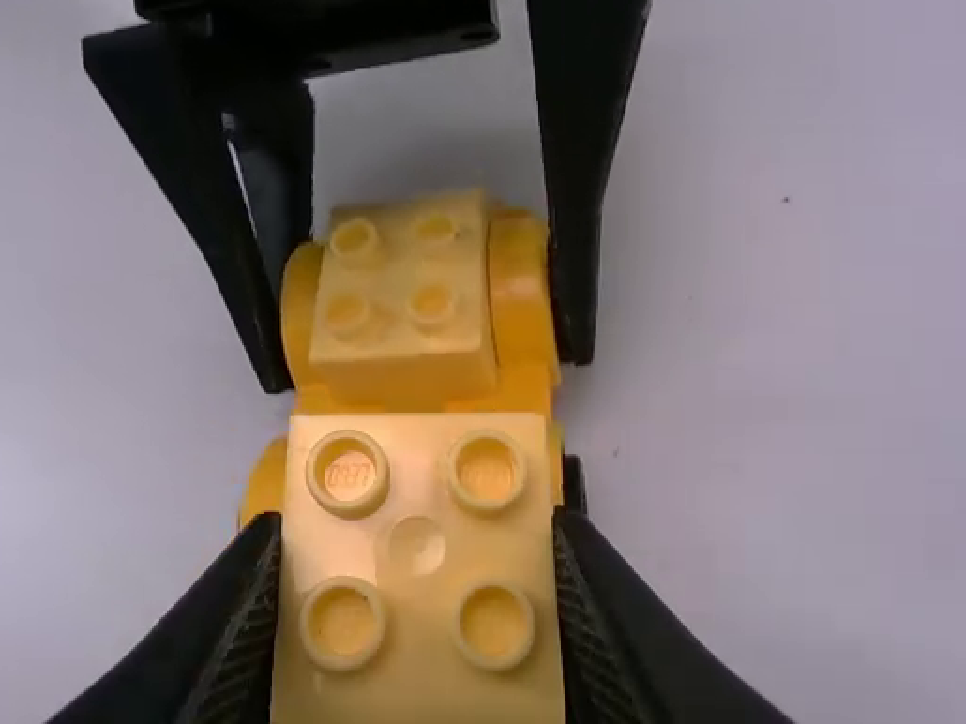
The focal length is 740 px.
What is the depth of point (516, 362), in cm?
12.7
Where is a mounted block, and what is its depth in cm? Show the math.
Pixel: (398, 293)
Edges: (315, 301), (487, 297)
Apparent size = sqrt((487 - 315)^2 + (301 - 297)^2) = 172 px
Actual size ≈ 2.9 cm
Distance from the camera = focal length * actual size / apparent size = 740 * 2.9 / 172 = 12.5 cm
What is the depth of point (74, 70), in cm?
26.1
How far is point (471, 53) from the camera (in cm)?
23.0
